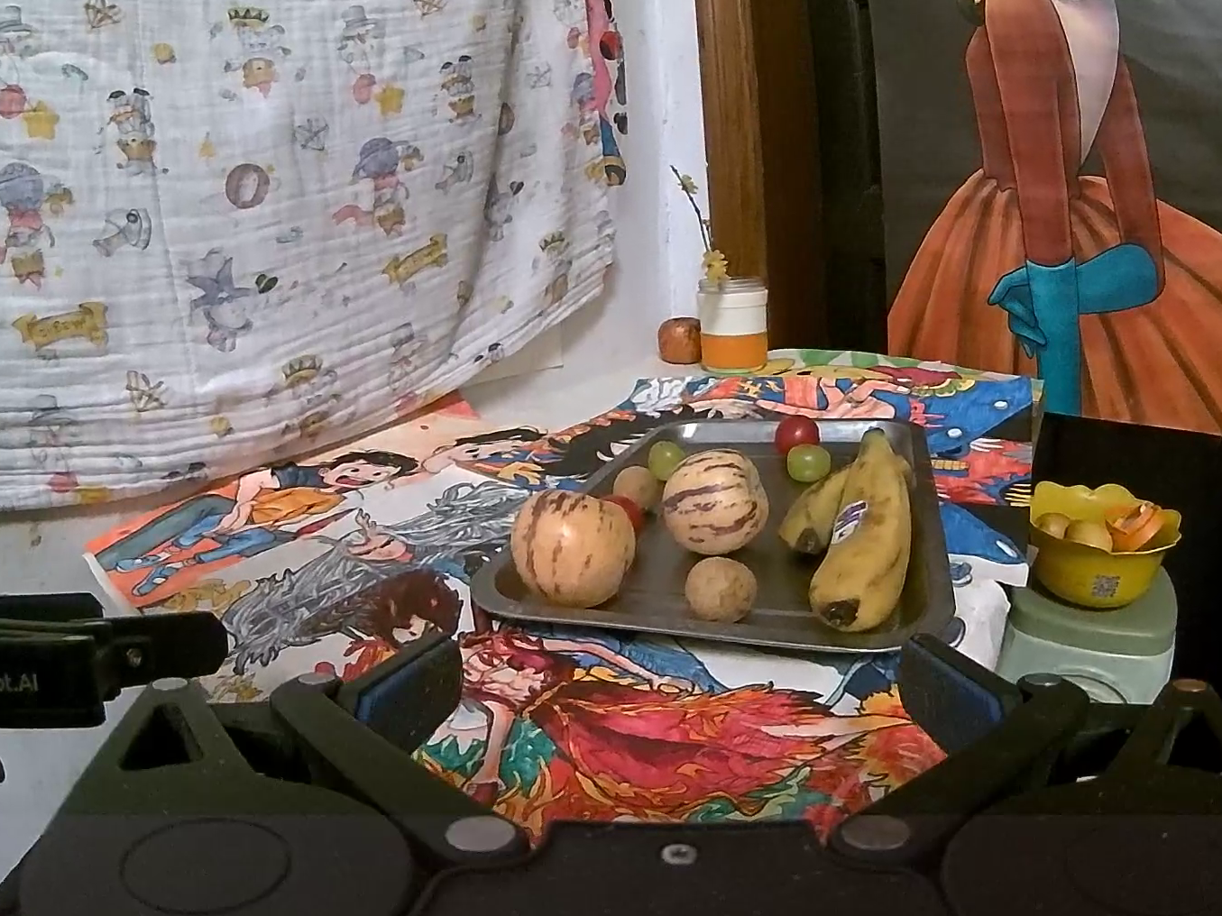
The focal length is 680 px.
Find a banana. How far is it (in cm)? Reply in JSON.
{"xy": [854, 594], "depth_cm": 22.1}
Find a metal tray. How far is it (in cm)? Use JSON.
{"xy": [930, 594], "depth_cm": 24.7}
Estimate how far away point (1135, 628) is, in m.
0.64
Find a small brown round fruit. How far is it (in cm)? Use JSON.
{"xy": [719, 586], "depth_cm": 25.5}
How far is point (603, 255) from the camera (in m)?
0.73
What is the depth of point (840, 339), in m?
1.02
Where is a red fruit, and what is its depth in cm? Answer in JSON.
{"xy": [799, 431], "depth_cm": 44.6}
